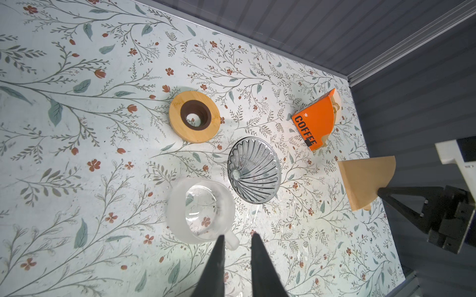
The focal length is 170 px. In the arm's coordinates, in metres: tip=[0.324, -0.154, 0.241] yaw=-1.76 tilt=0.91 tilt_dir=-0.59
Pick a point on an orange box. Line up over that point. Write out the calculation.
Orange box: at (314, 120)
Spot straight below the gripper: (177, 224)
Offset right in the picture ≈ 0.311 m
Offset up in the picture ≈ 0.232 m
Picture right, in the arm's axes = (cos(yaw), sin(yaw)) = (cos(-1.76), sin(-1.76)) = (-0.188, -0.982)
Picture up, in the arm's axes = (-sin(yaw), cos(yaw)) = (0.982, -0.188)
Move = offset right × picture right + offset up × picture up = 0.311 × (-0.188, -0.982) + 0.232 × (0.982, -0.188) = (0.169, -0.349) m
Target = tip + move = (0.324, -0.154) + (0.169, -0.349) = (0.493, -0.503) m
Distance to move = √(0.169² + (-0.349)²) = 0.388 m
Already lined up (within 0.02 m)? 0.388 ≥ 0.02, so no
